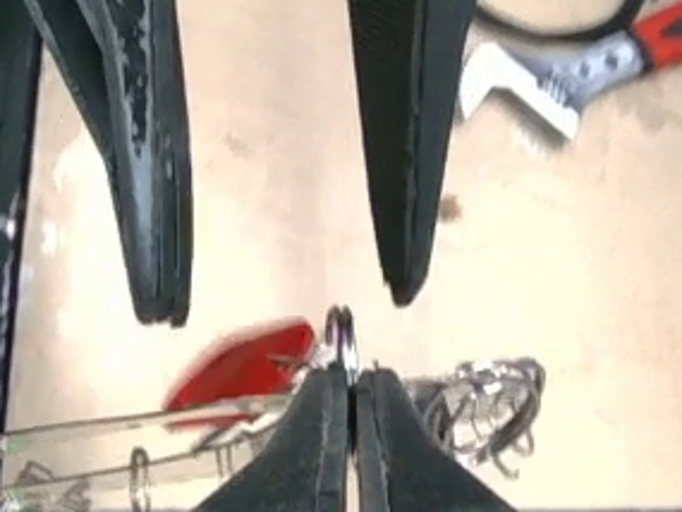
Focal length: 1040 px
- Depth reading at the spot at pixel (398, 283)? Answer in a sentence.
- It's about 0.162 metres away.
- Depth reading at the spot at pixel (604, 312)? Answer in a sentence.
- It's about 0.532 metres away.
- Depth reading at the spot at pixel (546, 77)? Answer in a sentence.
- It's about 0.555 metres away.
